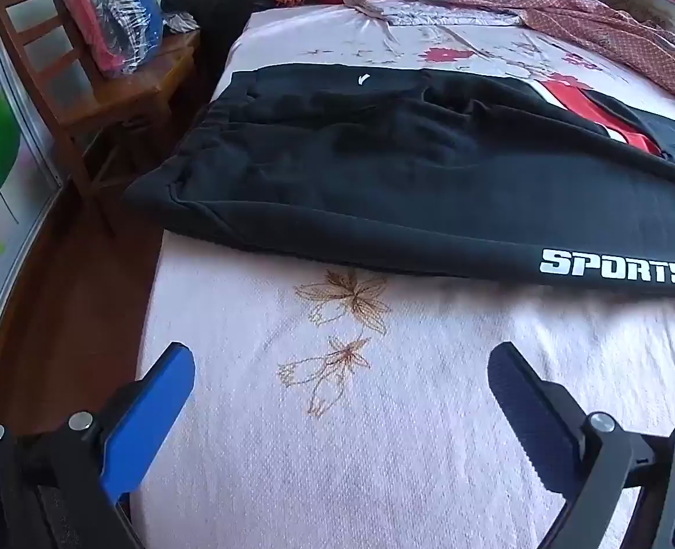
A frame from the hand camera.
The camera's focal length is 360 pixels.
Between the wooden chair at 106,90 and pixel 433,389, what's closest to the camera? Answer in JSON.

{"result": "pixel 433,389"}

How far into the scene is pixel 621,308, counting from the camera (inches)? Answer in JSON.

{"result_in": 7.5}

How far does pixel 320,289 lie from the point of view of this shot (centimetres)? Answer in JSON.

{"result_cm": 22.6}

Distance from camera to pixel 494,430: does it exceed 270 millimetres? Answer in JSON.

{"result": false}

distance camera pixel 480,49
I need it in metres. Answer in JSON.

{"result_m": 0.564}

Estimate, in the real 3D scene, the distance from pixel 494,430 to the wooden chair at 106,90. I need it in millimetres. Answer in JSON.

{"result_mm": 1086}

